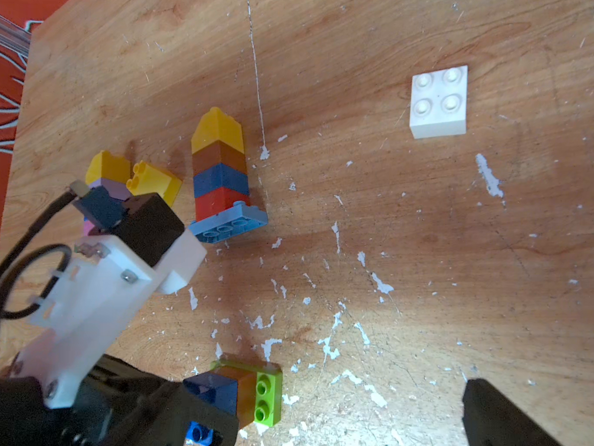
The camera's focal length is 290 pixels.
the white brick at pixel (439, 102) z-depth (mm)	171
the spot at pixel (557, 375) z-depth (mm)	134
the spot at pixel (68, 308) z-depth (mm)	135
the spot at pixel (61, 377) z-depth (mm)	124
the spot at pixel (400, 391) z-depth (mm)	172
